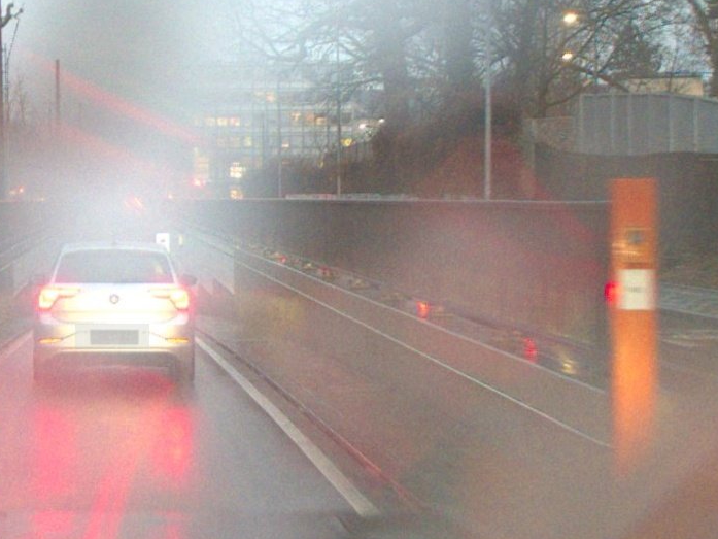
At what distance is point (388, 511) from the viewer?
9012 millimetres

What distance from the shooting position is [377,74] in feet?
226

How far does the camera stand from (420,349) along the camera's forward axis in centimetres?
1506

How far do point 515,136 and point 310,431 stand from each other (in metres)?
31.8

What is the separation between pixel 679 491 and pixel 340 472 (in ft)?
7.52

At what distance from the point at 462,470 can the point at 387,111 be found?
50485mm

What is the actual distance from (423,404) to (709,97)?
3501cm

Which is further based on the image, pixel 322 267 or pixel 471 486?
pixel 322 267

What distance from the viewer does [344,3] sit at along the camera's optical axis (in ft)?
211

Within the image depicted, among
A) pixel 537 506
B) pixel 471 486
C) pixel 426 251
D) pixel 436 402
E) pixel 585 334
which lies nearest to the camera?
pixel 537 506

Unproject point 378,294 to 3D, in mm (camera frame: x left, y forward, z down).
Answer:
(-198, 17550, 240)

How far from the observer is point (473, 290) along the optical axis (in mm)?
13969

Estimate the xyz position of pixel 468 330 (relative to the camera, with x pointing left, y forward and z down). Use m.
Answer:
(-0.84, 13.13, 0.45)

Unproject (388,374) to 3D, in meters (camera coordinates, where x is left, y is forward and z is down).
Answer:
(-0.28, 16.72, 1.00)

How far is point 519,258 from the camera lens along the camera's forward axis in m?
12.5

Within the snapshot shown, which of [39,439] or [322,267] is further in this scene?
[322,267]

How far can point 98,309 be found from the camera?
16.3 m

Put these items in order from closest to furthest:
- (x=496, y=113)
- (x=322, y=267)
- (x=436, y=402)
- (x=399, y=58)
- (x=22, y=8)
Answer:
1. (x=436, y=402)
2. (x=322, y=267)
3. (x=496, y=113)
4. (x=22, y=8)
5. (x=399, y=58)

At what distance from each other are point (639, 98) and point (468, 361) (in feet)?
142

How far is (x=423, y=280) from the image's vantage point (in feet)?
52.6

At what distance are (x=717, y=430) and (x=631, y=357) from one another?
1.64 meters

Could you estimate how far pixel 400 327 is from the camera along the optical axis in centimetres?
1596
